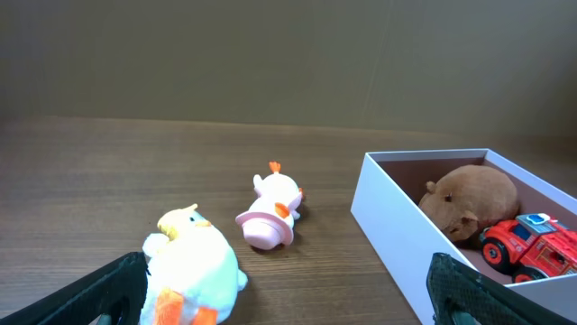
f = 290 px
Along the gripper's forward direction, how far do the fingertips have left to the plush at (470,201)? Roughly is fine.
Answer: ~0.20 m
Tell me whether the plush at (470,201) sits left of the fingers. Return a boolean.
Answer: false
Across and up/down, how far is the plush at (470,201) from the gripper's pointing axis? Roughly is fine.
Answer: 0.20 m to the right / 0.11 m down
